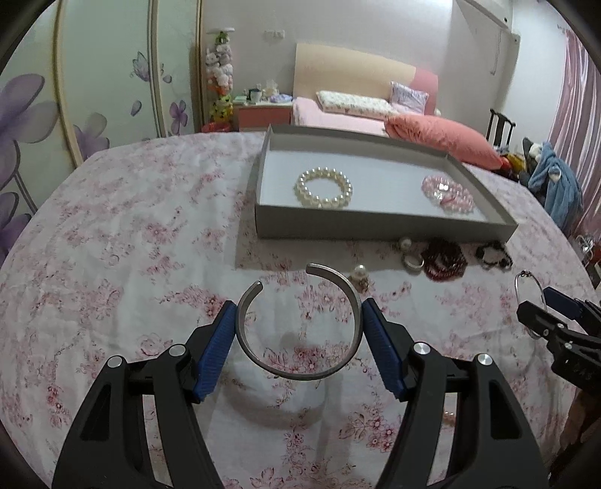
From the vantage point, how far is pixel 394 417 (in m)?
0.102

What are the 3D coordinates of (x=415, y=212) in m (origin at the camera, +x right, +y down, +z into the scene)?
(0.134, -0.037, 0.244)

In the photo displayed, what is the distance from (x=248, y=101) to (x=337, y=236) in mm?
1944

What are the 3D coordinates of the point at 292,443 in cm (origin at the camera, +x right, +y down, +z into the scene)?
(-0.4, 10.8, 9.1)

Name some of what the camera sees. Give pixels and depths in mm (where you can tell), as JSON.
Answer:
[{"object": "white pearl bracelet", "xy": [324, 188]}, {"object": "open cuff bangle", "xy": [301, 371]}, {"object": "flowered cloth", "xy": [113, 263], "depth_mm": 158}, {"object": "pink bead bracelet", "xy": [449, 194]}]

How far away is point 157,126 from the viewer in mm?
1159

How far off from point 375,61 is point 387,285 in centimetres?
231.0

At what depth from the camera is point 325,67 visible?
1.626 m

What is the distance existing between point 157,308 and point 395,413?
0.568ft

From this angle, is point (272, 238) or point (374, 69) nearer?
point (272, 238)

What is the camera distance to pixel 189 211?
214 mm

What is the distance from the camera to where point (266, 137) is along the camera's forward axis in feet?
0.917

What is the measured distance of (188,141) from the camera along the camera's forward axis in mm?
345

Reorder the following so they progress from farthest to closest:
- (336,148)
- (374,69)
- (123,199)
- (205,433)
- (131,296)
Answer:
1. (374,69)
2. (336,148)
3. (123,199)
4. (131,296)
5. (205,433)

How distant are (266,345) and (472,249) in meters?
0.239

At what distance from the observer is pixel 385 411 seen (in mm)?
105

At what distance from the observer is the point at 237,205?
0.226m
